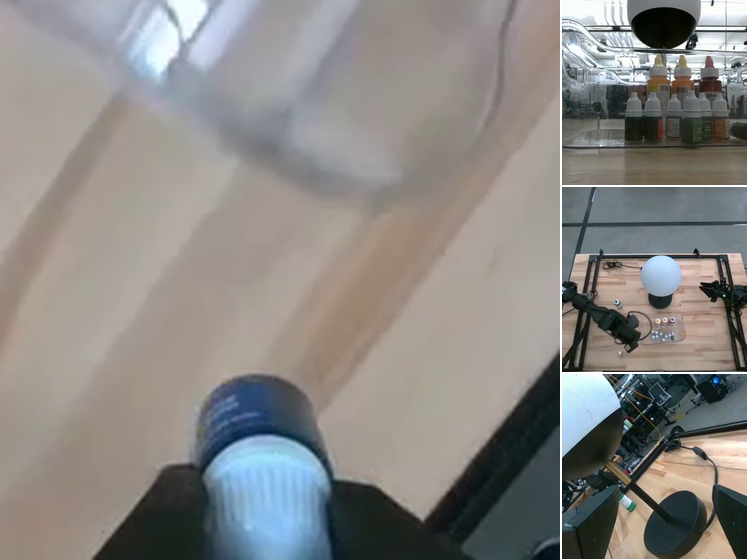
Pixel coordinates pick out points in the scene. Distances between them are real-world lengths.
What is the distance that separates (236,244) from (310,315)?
1.47 inches

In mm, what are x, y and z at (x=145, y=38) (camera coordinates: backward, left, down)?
(-269, 42, -74)

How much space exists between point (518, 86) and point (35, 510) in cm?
22.0

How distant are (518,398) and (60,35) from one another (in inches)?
8.19

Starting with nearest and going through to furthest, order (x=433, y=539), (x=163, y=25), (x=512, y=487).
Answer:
(x=433, y=539) < (x=163, y=25) < (x=512, y=487)

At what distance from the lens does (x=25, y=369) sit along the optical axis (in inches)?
11.06

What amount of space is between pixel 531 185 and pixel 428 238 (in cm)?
4.1

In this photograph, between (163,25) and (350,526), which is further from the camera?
(163,25)

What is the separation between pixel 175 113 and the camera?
0.907 ft

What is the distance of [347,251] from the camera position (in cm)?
30.2

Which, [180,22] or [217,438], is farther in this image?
[180,22]

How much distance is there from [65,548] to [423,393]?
142mm

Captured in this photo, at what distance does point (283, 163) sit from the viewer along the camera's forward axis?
290 millimetres

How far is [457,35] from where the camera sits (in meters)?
0.295

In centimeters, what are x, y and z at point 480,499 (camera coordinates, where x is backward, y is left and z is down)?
(-34.0, -7.8, 8.7)

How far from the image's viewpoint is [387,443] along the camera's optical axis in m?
0.323

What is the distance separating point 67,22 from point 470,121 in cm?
13.6

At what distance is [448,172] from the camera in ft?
1.002

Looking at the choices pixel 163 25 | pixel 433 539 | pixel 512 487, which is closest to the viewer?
pixel 433 539

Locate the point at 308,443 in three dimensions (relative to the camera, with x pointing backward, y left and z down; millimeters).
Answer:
(-106, -3, 20)

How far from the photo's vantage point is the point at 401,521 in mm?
89

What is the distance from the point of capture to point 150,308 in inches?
11.35

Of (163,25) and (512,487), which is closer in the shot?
(163,25)
